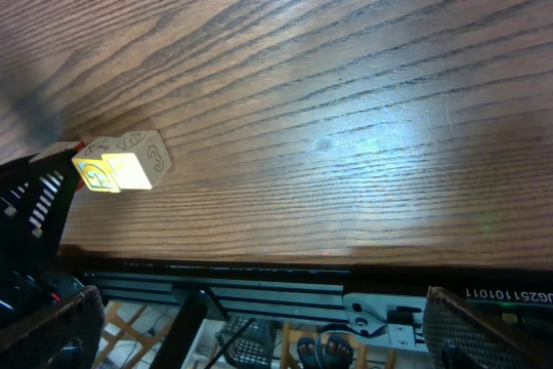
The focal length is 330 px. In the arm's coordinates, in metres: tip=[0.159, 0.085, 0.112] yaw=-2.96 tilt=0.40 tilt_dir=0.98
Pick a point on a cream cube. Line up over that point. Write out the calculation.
Cream cube: at (137, 159)
Where the gripper would land: (325, 108)
Gap right in the picture ≈ -0.111 m
Gap up in the picture ≈ -0.040 m
Picture right, in the arm's axes = (cos(yaw), sin(yaw)) = (cos(-2.96), sin(-2.96)) = (-0.984, -0.181)
Picture up, in the arm's axes = (-sin(yaw), cos(yaw)) = (0.181, -0.984)
Move = gap right · picture right + gap up · picture up = -0.111 · (-0.984, -0.181) + (-0.040) · (0.181, -0.984) = (0.102, 0.059) m
Goal = tip + move = (0.159, 0.085) + (0.102, 0.059) = (0.261, 0.144) m
Distance to move = √(0.102² + 0.059²) = 0.118 m
Lined up to begin with (within 0.02 m)? 0.118 ≥ 0.02, so no
